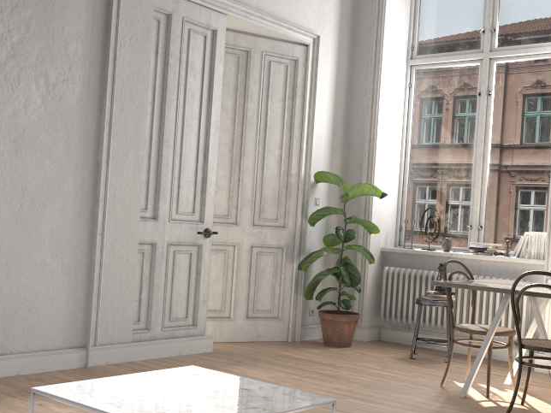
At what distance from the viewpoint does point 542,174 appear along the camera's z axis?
6.88m

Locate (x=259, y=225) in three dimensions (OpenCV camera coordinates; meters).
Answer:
(-0.14, 0.18, 7.03)

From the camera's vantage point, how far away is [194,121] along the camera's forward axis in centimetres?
620

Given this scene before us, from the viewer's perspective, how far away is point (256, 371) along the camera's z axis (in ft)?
18.4

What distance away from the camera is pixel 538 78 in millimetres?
6971

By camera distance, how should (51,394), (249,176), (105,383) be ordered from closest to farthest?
(51,394) < (105,383) < (249,176)

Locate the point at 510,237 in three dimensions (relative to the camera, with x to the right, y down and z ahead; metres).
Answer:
(2.21, 0.29, 7.05)

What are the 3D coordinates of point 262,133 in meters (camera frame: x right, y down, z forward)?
(-0.12, -0.67, 7.04)

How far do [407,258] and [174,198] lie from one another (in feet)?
8.56

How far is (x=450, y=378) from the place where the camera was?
5.76 m

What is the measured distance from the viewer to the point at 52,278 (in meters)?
5.21

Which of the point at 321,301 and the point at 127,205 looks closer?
the point at 127,205

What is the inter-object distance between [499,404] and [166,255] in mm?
2730

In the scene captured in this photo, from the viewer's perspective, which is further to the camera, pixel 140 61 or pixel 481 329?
pixel 140 61

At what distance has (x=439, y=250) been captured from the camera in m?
7.48

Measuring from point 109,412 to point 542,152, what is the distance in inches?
211

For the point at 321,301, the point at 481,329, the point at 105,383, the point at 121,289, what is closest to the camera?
the point at 105,383

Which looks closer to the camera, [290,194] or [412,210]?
[290,194]

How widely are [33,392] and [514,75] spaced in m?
5.60

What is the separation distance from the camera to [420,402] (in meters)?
4.87

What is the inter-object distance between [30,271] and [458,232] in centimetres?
413

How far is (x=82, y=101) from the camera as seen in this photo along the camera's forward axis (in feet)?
17.6

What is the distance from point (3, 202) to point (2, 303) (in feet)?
2.14
